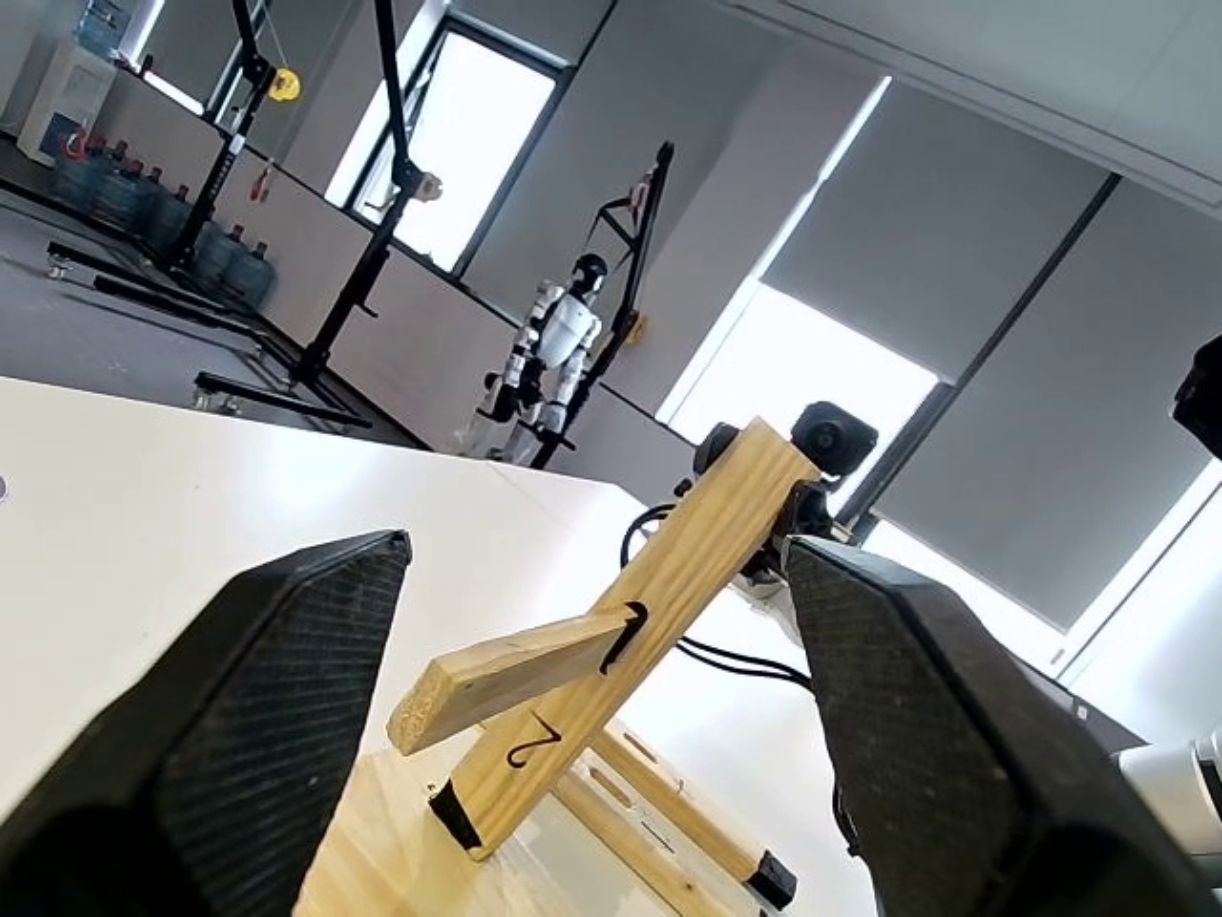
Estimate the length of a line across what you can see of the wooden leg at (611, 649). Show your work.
True span ≈ 22.3 cm
Endpoints: (453, 834), (788, 444)
Span in pixels = √((788 − 453)² + (834 − 444)²) = 514 px
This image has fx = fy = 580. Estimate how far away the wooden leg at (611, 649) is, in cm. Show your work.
Distance = focal length × true span ÷ span in pixels = 580 × 22.3 ÷ 514 = 25.2 cm
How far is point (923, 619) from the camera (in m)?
0.066
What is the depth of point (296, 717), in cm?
7.0
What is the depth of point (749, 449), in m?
0.232
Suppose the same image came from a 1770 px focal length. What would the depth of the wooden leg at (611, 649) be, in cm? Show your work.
Distance = focal length × true span ÷ span in pixels = 1770 × 22.3 ÷ 514 = 76.8 cm
